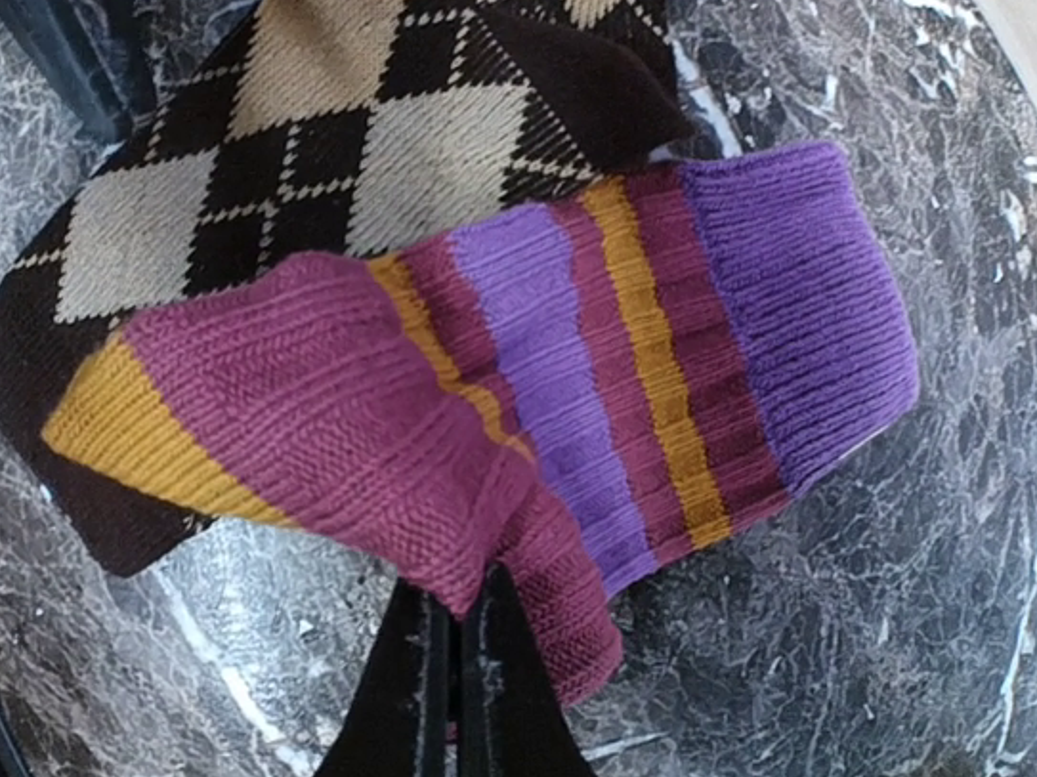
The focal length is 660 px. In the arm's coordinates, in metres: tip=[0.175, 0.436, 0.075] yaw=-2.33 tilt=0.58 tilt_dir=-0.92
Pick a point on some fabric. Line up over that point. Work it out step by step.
Fabric: pixel (570, 388)
Going straight down, the gripper lands at: (420, 495)
Gap right in the image ~ 0.030 m
Gap up in the image ~ 0.024 m
Image right, in the arm's axes = (cos(yaw), sin(yaw)) = (cos(-2.33), sin(-2.33)) = (-0.688, -0.725)
Image up, in the arm's axes = (-sin(yaw), cos(yaw)) = (0.725, -0.688)
Move = gap right * image right + gap up * image up = 0.030 * (-0.688, -0.725) + 0.024 * (0.725, -0.688) = (-0.003, -0.038) m
Target = tip + move = (0.175, 0.436) + (-0.003, -0.038) = (0.172, 0.398) m
Length of the move = sqrt((-0.003)**2 + (-0.038)**2) = 0.038 m
Lined up to begin with (within 0.02 m)? 0.038 >= 0.02, so no
